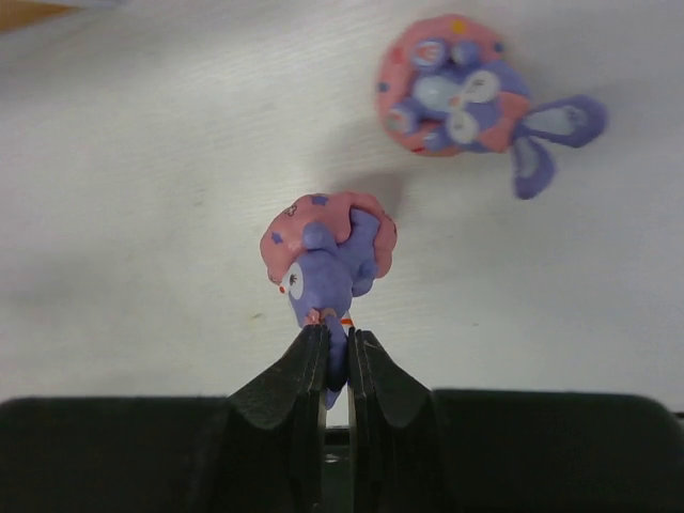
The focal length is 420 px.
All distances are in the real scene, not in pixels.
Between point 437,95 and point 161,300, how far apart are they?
22.8 cm

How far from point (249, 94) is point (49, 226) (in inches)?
6.92

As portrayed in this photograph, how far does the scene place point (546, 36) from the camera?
18.8 cm

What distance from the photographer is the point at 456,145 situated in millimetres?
183

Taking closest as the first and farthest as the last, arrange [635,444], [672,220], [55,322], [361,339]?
[635,444] → [361,339] → [672,220] → [55,322]

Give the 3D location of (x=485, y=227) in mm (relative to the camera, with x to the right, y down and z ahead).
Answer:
(81, -16, 233)

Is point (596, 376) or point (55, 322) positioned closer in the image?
point (596, 376)

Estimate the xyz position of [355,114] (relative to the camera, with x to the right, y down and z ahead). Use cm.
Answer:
(0.8, -7.3, 21.8)

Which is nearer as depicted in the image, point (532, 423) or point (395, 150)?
point (532, 423)

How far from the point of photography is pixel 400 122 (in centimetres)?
18.9

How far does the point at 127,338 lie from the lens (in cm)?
32.0

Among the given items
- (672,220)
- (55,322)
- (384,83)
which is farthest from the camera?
(55,322)

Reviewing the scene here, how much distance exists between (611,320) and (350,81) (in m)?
0.202

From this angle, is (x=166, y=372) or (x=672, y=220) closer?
(x=672, y=220)

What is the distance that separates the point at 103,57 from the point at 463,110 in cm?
19.5

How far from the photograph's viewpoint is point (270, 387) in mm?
83

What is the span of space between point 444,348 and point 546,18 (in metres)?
0.190

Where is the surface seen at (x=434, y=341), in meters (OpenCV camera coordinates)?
(0.061, 0.056, 0.272)

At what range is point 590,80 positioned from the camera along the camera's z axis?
0.632 ft

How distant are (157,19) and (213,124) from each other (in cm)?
5.7

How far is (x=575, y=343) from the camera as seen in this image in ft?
0.837

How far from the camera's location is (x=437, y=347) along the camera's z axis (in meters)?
0.274

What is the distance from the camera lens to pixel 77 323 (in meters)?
0.322
